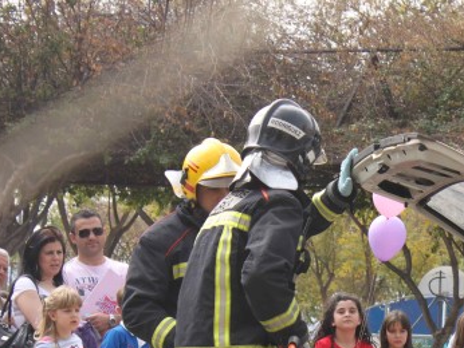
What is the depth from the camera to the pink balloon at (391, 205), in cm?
1291.0
